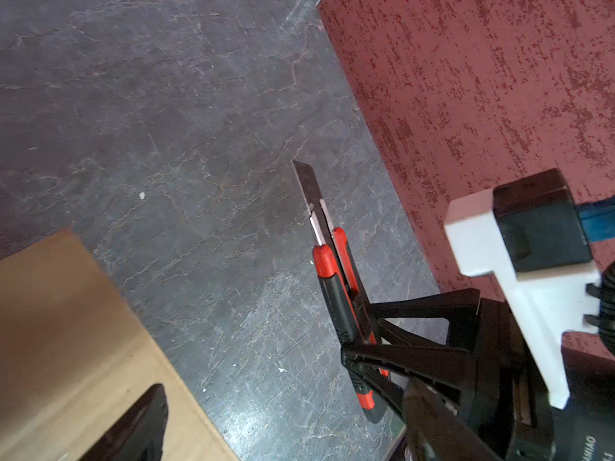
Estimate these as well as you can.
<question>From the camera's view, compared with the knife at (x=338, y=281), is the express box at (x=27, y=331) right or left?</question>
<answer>Left.</answer>
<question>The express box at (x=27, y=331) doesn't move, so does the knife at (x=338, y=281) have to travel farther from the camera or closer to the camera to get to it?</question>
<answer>Closer.</answer>
